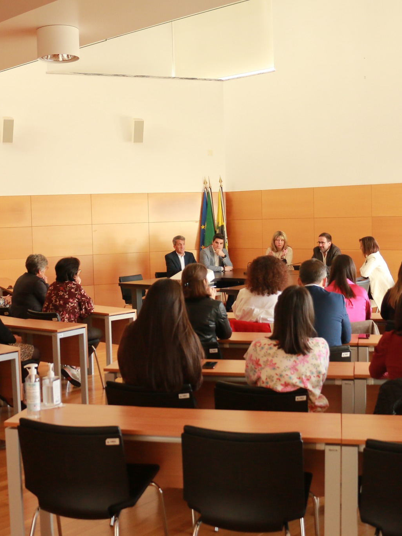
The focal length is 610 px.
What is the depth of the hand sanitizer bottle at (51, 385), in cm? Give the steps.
Endpoints: (49, 363), (52, 407)
Physical span ≈ 21.6 cm
Span in the image = √((52 − 49)² + (407 − 363)²) = 44 px
Depth = focal length × physical span ÷ span in the image = 610 × 21.6 ÷ 44 = 299.5 cm
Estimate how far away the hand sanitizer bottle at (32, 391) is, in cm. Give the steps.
Endpoints: (31, 363), (33, 411)
Physical span ≈ 22.6 cm
Span in the image = √((33 − 31)² + (411 − 363)²) = 48 px
Depth = focal length × physical span ÷ span in the image = 610 × 22.6 ÷ 48 = 287.2 cm
